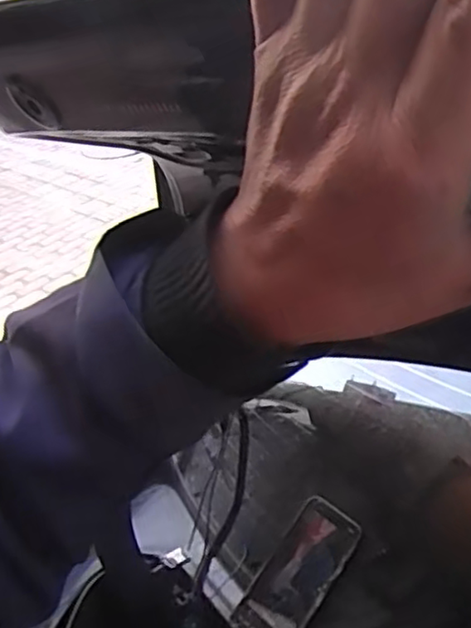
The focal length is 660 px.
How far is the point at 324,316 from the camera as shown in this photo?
0.235 m

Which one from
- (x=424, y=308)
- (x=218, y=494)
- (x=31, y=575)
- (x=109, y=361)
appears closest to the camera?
(x=424, y=308)

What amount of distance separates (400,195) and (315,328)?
0.245ft

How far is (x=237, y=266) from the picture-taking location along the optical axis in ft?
0.798

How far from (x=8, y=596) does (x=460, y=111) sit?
31.2cm

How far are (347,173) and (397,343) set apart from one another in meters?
0.572

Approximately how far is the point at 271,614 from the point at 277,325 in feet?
1.873

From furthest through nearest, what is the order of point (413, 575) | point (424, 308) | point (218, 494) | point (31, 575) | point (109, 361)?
point (218, 494) → point (413, 575) → point (31, 575) → point (109, 361) → point (424, 308)

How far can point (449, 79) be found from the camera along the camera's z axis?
16.4 centimetres

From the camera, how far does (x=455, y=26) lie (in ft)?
0.516

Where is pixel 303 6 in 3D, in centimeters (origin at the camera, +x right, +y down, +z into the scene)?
(2.0, -9.3, 19.1)

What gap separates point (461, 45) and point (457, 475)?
0.671m

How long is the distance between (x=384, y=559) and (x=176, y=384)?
52.8 cm

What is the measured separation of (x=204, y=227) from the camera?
0.864ft

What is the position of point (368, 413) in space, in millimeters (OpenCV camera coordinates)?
(166, 122, 820)

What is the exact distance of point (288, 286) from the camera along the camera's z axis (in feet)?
0.753

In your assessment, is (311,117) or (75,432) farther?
(75,432)

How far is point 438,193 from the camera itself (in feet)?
0.587

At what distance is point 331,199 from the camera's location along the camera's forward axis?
19.8 centimetres

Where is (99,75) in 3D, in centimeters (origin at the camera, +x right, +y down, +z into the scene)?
(-6.9, -12.0, 32.7)

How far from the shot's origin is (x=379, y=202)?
0.613ft

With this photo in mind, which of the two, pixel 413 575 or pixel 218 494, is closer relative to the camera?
pixel 413 575

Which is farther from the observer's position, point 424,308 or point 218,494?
point 218,494
